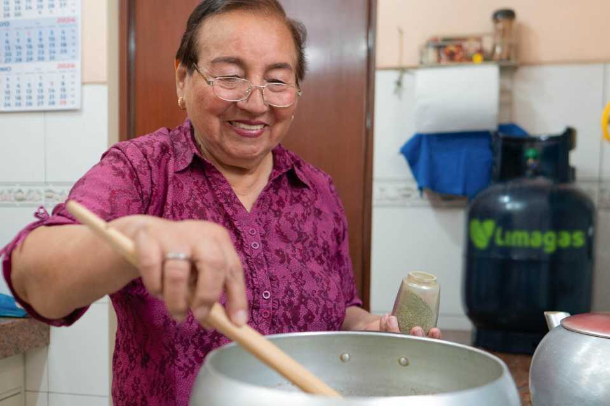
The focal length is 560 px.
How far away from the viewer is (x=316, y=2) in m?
2.14

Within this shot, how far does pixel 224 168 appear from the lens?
1096 mm

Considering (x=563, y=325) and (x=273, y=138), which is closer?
(x=563, y=325)

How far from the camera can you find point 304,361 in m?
0.58

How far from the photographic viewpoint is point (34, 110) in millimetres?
2127

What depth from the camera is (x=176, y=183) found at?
100 centimetres

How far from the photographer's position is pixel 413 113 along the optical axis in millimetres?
2018

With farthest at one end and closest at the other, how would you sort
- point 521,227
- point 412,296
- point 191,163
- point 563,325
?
point 521,227 > point 191,163 > point 412,296 > point 563,325

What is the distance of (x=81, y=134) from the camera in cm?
209

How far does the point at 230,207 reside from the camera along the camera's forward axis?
1.02 meters

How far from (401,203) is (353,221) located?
196mm

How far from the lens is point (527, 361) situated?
1.44 meters

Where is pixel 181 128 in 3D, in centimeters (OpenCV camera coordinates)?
(-24, -15, 110)

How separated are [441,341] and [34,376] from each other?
196 centimetres

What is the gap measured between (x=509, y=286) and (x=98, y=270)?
4.16 feet

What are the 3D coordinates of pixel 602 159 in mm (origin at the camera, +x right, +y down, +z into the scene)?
(1033, -151, 1959)

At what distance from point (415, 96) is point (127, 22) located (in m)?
1.14

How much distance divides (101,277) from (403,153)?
1.58 metres

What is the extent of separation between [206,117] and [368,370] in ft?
1.96

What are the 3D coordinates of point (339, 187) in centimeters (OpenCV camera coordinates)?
(13, -6, 216)

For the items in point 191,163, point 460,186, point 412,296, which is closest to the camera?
point 412,296

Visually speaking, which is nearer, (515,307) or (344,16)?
(515,307)

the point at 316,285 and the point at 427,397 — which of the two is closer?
the point at 427,397
